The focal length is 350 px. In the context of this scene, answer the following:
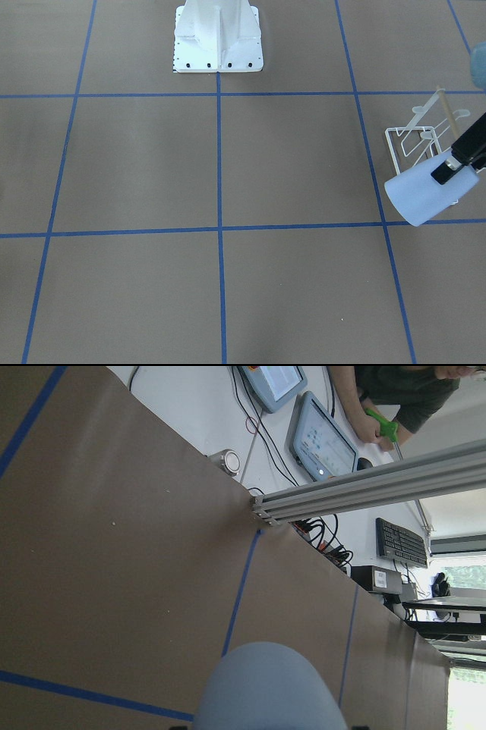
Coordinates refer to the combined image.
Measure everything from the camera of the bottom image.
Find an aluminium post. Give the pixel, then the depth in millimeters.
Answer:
(364, 491), 531 millimeters

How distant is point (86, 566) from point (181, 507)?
177 millimetres

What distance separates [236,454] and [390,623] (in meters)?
0.70

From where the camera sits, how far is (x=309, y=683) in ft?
0.51

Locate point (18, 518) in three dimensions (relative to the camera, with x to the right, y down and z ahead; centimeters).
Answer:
(-25.9, -3.6, 40.5)

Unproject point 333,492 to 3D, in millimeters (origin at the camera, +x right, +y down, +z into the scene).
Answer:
(143, -89, 557)

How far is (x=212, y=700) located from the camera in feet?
0.49

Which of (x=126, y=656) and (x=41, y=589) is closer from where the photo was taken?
(x=41, y=589)

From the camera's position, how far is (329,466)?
106.3 cm

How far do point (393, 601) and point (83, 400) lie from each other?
42.23 inches

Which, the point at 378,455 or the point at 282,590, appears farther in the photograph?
the point at 378,455

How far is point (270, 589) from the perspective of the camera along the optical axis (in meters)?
0.70

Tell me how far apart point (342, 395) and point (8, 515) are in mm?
1101

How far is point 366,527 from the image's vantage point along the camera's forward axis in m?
1.27

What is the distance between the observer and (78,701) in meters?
0.43

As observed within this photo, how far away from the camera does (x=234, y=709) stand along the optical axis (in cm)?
13.4

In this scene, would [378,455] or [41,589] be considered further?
[378,455]

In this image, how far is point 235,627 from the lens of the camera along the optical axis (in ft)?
2.05
